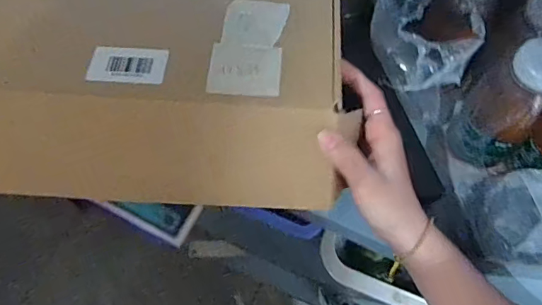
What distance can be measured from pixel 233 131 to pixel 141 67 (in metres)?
0.077

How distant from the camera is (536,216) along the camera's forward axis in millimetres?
367

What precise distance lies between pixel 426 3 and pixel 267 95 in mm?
161

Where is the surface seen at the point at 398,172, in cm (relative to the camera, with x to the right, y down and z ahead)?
(9.0, 1.4, 32.7)

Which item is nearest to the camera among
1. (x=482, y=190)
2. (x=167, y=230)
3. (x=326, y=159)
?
(x=326, y=159)

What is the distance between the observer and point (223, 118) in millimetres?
315

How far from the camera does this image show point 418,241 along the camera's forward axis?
0.332m

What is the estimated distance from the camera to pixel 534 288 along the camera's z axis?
1.368 feet

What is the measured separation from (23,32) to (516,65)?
362 millimetres

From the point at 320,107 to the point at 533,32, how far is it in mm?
207

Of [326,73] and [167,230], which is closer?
[326,73]

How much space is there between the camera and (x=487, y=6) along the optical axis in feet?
1.279

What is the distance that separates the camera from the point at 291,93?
317 millimetres

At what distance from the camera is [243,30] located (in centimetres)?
34.4

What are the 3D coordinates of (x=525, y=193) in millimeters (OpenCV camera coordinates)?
(208, 34, 371)

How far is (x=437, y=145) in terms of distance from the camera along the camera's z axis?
478mm

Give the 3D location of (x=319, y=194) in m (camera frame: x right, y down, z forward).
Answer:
(0.034, 0.029, 0.324)

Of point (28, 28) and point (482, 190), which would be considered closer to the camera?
point (28, 28)

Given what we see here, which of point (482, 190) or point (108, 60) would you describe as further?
point (482, 190)

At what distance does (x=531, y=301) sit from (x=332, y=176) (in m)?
0.251

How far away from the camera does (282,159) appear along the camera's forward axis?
0.320m

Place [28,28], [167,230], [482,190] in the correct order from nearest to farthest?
[28,28] → [482,190] → [167,230]

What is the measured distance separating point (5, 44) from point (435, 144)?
38.6cm
